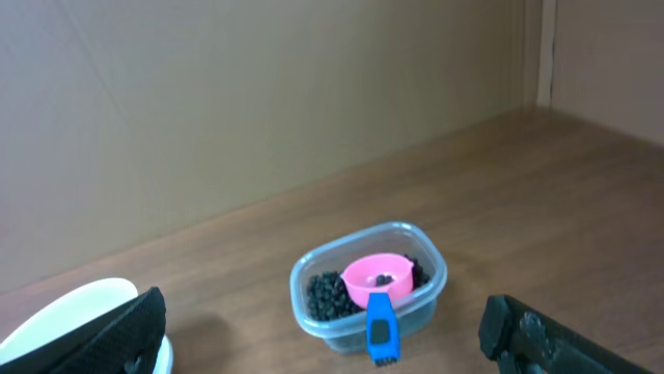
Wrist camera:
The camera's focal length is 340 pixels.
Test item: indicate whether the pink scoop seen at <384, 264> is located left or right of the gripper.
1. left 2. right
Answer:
2.
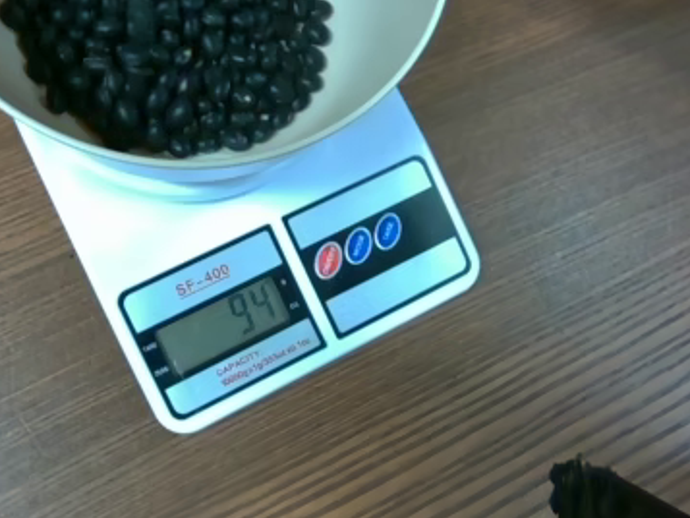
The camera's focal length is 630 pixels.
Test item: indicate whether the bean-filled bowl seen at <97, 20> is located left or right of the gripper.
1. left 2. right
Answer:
1.
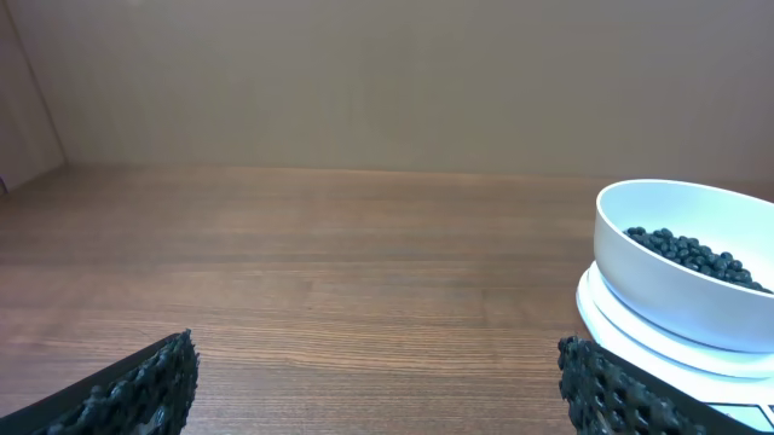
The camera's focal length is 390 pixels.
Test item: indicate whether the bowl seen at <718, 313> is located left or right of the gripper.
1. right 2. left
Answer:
1.
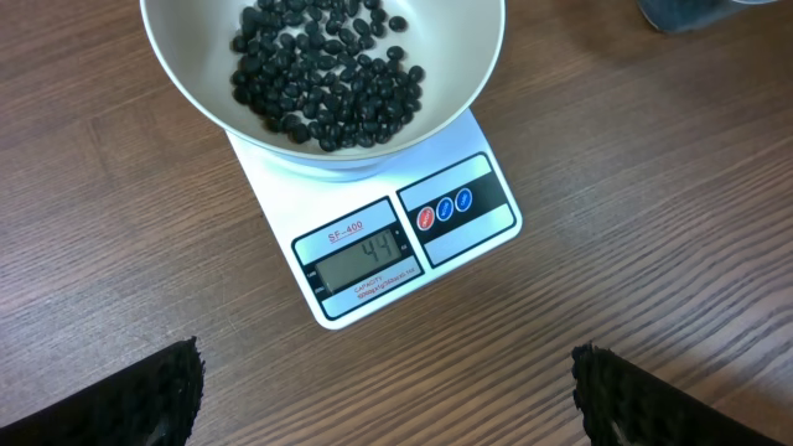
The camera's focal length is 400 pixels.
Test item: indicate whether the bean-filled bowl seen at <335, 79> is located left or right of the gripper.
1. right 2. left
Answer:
2.
